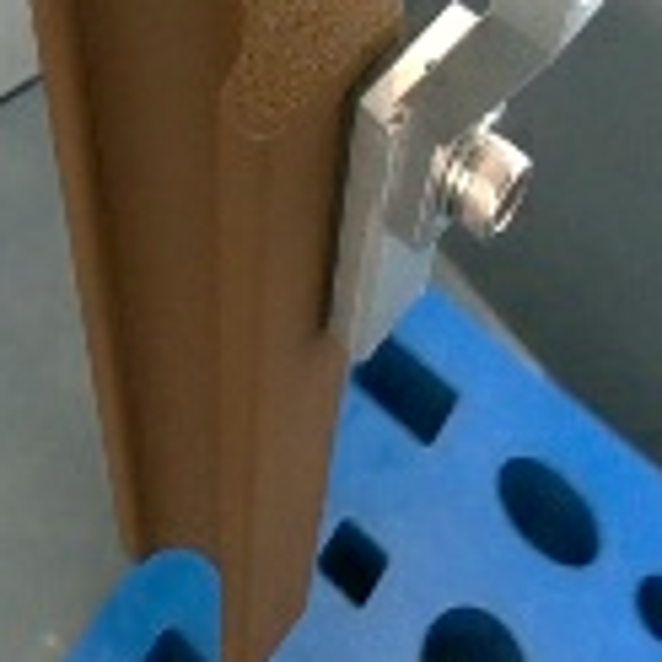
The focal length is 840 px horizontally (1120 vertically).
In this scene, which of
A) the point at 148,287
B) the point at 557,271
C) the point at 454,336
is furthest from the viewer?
the point at 557,271

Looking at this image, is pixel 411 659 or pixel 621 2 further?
pixel 621 2

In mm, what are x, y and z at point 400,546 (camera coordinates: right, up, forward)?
(27, -66, 347)

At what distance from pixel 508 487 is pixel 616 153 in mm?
125

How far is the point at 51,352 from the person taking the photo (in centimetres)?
41.7

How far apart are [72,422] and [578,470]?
9.19 inches

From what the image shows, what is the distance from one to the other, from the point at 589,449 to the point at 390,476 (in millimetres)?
89

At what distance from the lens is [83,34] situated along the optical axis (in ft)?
0.414

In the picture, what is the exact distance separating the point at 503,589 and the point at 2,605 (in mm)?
214

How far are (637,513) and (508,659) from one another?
0.245 ft

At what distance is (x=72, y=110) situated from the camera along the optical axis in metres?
0.132

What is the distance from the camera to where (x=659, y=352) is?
1.368 feet

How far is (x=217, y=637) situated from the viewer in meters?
0.317

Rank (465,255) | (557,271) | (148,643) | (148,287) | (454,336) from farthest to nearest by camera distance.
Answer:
(465,255) > (557,271) > (454,336) > (148,643) > (148,287)

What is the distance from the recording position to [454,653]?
36.9 centimetres

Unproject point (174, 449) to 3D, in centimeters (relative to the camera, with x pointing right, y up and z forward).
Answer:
(-3.7, -2.1, 19.3)

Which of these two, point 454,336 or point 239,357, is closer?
point 239,357

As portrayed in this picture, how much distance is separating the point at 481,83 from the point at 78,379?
13.36 inches

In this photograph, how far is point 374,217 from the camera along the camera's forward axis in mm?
115

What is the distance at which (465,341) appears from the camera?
15.58 inches

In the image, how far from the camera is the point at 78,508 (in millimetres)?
383

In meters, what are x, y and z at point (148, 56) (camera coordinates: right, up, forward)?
(-0.028, 0.032, 0.127)
